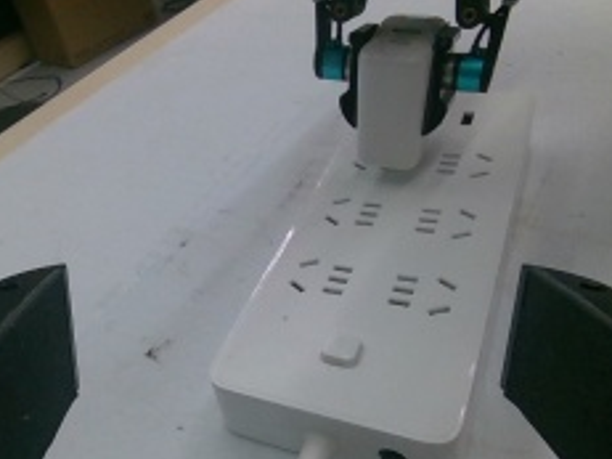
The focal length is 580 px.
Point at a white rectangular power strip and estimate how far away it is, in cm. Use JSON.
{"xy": [345, 362], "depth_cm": 19.4}
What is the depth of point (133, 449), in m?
0.223
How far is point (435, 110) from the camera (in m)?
0.240
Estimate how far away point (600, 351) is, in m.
0.081
